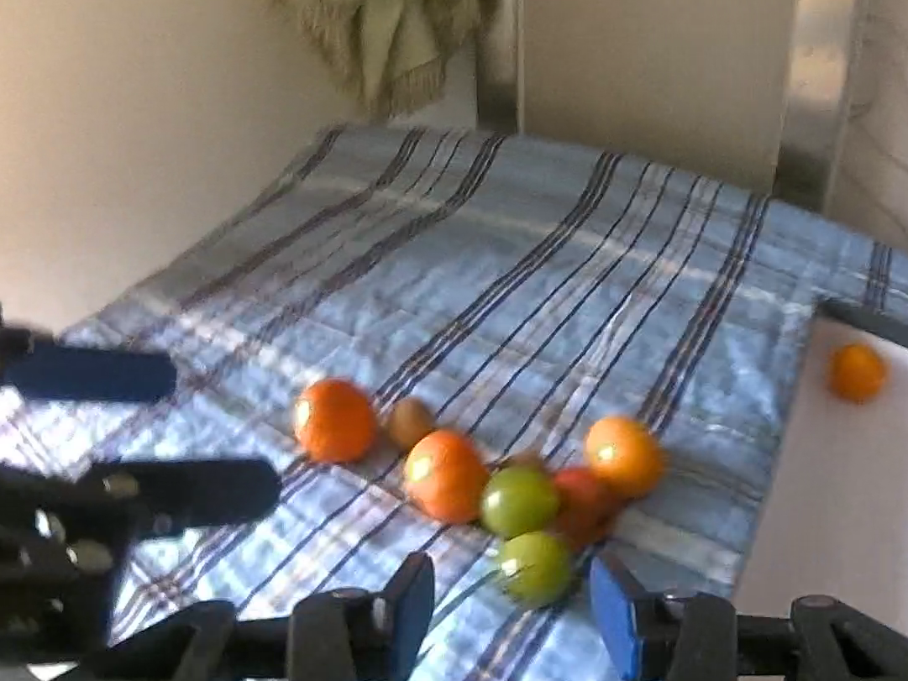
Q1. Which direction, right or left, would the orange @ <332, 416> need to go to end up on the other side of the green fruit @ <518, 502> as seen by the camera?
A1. right

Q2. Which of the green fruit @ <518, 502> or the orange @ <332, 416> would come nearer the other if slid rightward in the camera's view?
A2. the orange

